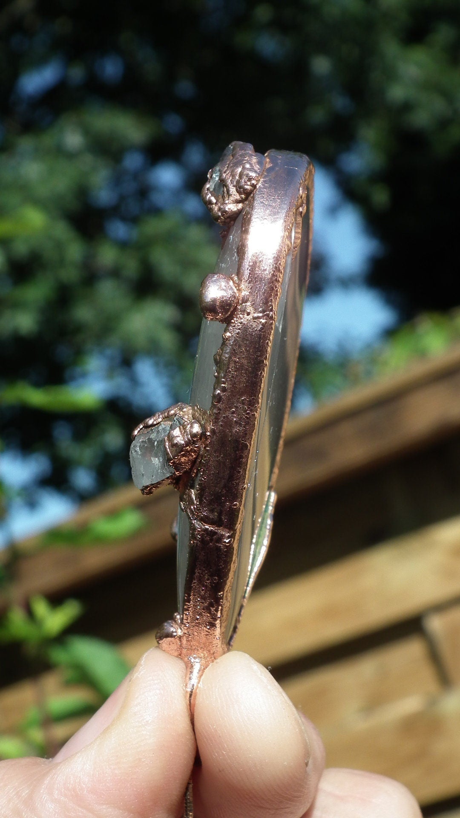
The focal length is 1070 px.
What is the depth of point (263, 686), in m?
0.13
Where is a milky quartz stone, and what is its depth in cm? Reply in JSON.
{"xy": [150, 455], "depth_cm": 12.4}
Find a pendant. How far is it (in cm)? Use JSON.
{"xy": [232, 399], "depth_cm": 11.9}
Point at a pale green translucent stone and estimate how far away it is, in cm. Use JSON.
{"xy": [268, 422], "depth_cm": 13.4}
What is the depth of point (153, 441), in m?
0.12
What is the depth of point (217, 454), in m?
0.12
